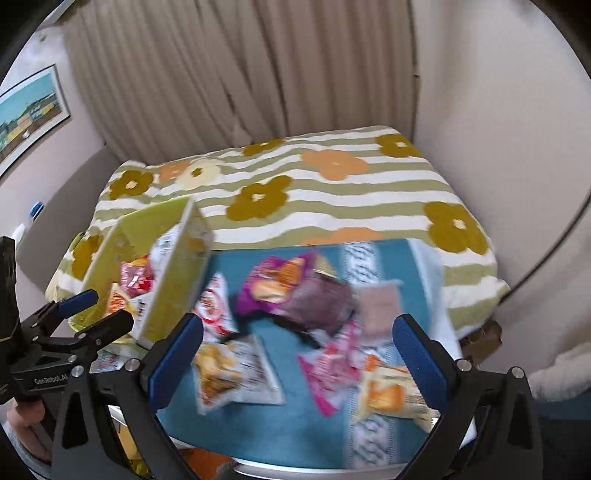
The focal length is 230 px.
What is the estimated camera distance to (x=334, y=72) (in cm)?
101.2

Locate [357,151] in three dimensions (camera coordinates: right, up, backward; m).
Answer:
(0.301, 0.495, -1.003)

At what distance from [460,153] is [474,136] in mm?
145

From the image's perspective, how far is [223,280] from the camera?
0.343 meters

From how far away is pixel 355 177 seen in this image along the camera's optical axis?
873 millimetres

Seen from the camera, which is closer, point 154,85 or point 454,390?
point 454,390

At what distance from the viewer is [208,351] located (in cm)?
27.9

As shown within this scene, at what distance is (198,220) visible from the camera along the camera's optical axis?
41.4 centimetres

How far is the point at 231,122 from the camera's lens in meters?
1.214

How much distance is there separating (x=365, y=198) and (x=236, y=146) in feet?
3.184

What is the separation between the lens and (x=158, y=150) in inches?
51.29

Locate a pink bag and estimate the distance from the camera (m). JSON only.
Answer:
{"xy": [332, 366], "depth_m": 0.259}

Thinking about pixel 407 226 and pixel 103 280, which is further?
pixel 407 226

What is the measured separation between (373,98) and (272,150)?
74.2 cm

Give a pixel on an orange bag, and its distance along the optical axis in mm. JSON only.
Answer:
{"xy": [388, 391], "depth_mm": 215}

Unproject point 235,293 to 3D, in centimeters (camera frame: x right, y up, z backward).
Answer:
(-11.2, -7.5, -40.3)

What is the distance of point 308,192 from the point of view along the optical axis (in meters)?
0.796

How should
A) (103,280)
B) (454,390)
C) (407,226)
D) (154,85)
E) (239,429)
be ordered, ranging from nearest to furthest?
(454,390) → (239,429) → (103,280) → (407,226) → (154,85)

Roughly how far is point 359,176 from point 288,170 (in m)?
0.298
